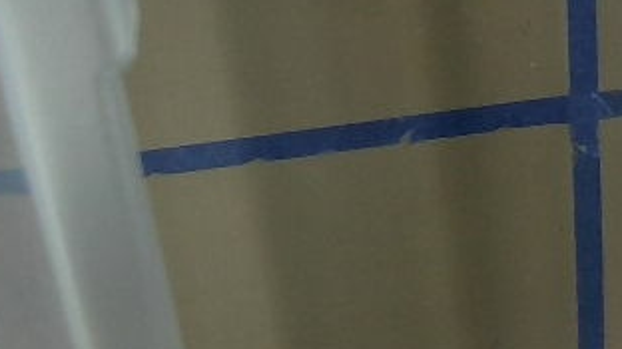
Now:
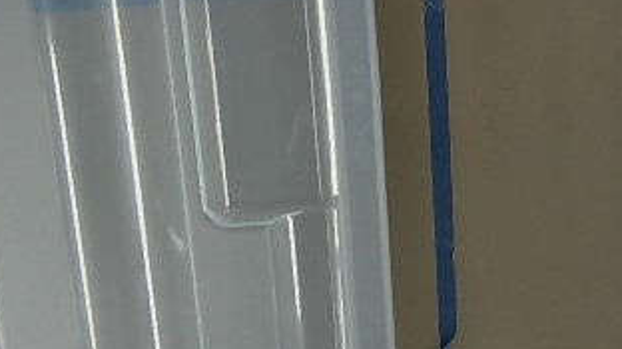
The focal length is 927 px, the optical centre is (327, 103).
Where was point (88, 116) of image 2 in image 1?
[120, 313]
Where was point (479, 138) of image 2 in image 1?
out of view
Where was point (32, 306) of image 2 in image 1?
out of view
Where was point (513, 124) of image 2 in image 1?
out of view
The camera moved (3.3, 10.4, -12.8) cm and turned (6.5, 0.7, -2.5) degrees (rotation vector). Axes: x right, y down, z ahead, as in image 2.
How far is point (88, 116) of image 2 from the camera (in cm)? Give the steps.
Match in image 1: (120, 313)
Lens distortion: small
With the camera's turn undone = (120, 313) rotated by (-6.5, -0.7, 2.5) degrees = (89, 418)
Shift in y = 418 − 116 = 302 px
Pixels from centre = 418 − 103 = 315 px
Depth = (focal length × move down − pixels from centre × move ahead) ÷ shift = (927 × 10.4 − 315 × (-12.8)) ÷ 302 = (9640.8 − (-4032)) ÷ 302 = 13672.8 ÷ 302 = 45.3 cm
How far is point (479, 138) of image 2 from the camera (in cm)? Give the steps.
Match in image 1: out of view, so can't triangulate
Estimated depth ≈ 46.6 cm
